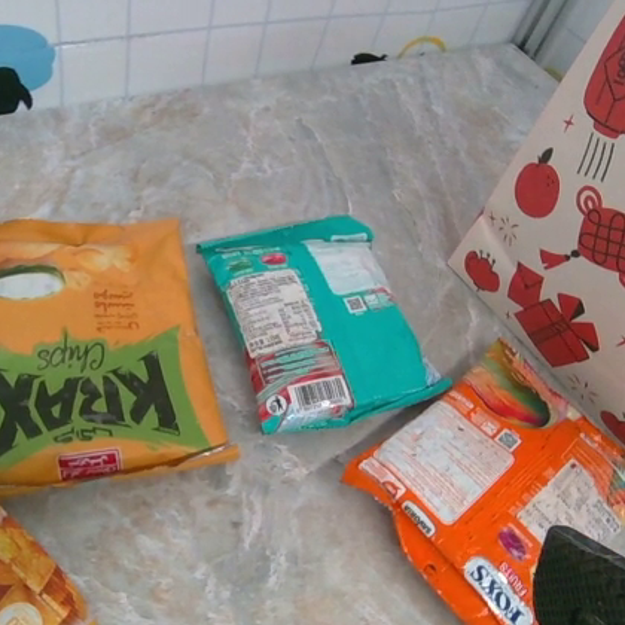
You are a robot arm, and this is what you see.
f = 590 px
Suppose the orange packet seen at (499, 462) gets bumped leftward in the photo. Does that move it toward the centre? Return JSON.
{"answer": "yes"}

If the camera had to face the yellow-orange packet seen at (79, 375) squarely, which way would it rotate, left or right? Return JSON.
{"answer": "left"}

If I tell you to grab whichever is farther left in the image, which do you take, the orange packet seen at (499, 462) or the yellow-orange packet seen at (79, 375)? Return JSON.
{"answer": "the yellow-orange packet"}

